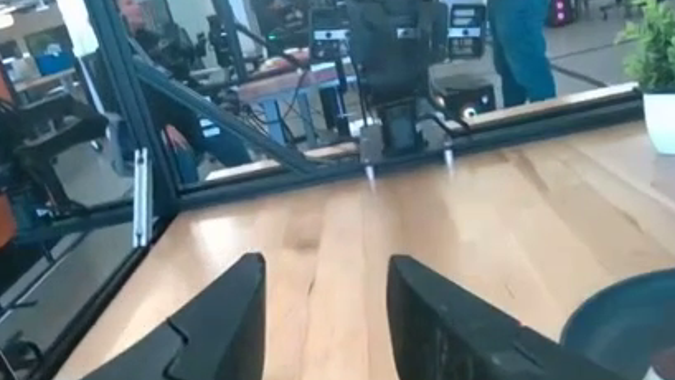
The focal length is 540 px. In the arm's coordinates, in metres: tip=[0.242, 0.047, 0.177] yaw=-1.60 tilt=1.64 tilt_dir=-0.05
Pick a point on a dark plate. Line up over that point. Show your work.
Dark plate: at (670, 308)
Spot straight below the gripper: below the picture
Offset right in the picture ≈ 0.198 m
Offset up in the picture ≈ 0.198 m
Picture right, in the arm's axes = (cos(yaw), sin(yaw)) = (cos(-1.60), sin(-1.60)) = (-0.029, -1.000)
Picture up, in the arm's axes = (-sin(yaw), cos(yaw)) = (1.000, -0.029)
Move = offset right × picture right + offset up × picture up = 0.198 × (-0.029, -1.000) + 0.198 × (1.000, -0.029) = (0.192, -0.204) m
Target = tip + move = (0.242, 0.047) + (0.192, -0.204) = (0.434, -0.157) m
Length of the move = √(0.192² + (-0.204)²) = 0.280 m
Lined up to begin with (within 0.02 m)? 0.280 ≥ 0.02, so no
